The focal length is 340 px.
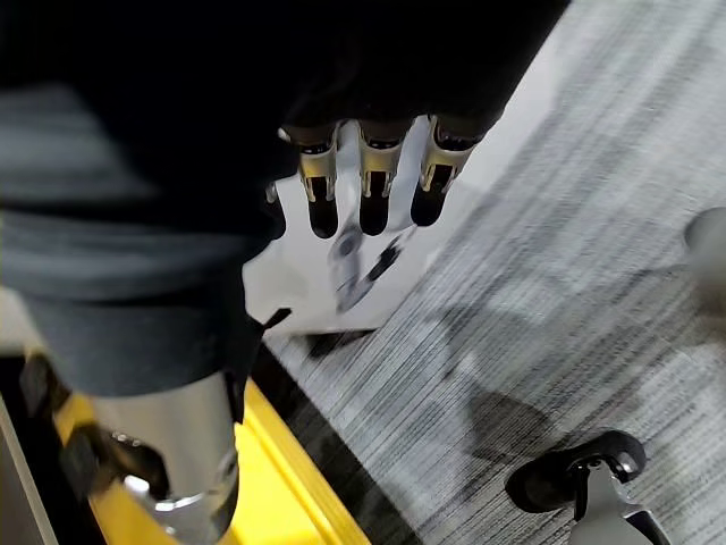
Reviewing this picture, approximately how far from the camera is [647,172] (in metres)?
0.46

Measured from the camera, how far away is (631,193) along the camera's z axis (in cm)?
46.3

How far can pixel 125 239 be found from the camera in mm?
50

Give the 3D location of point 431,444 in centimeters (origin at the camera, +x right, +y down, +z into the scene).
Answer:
(13.3, 27.0, 58.6)

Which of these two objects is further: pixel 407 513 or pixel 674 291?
pixel 407 513

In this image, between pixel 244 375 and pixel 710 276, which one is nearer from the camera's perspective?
pixel 244 375

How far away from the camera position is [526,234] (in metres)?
0.52

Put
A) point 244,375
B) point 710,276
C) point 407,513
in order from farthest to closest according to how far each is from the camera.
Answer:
point 407,513, point 710,276, point 244,375

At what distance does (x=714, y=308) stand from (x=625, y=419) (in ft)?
0.58

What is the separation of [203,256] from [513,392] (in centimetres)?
55.4

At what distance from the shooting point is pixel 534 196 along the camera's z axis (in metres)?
0.52

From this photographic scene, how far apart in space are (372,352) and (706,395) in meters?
0.46

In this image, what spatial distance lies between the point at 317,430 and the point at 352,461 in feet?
0.30

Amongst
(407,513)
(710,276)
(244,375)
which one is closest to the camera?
(244,375)

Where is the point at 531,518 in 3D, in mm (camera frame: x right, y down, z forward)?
(264, 345, 508)

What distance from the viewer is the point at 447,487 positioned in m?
0.57

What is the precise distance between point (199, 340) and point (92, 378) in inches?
0.73

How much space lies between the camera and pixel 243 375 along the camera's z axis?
0.08m

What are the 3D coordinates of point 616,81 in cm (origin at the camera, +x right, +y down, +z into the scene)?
(36.7, -28.7, 47.3)

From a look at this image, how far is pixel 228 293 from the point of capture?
67 millimetres

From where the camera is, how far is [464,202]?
51.8 centimetres

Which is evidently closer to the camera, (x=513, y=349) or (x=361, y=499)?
(x=513, y=349)
